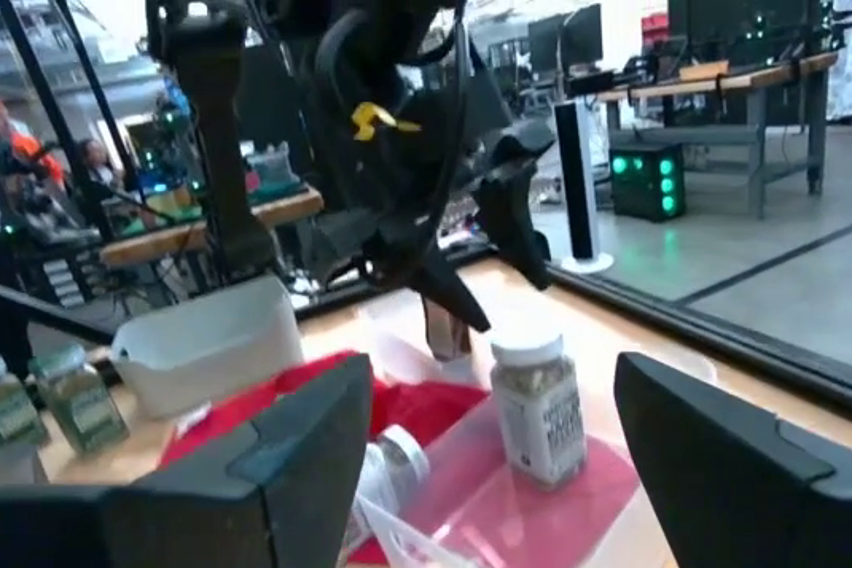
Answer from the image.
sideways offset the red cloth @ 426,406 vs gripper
Centering the tool tip on the red cloth @ 426,406 calls for a sideways translation of 2.9 cm to the left.
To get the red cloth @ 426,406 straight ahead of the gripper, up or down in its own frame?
To aim directly at the red cloth @ 426,406, the end effector must shift, in its own frame, down.
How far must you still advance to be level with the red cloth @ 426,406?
Only counting the approach direction, the red cloth @ 426,406 is forward of the fingertip plane by 24.8 cm.
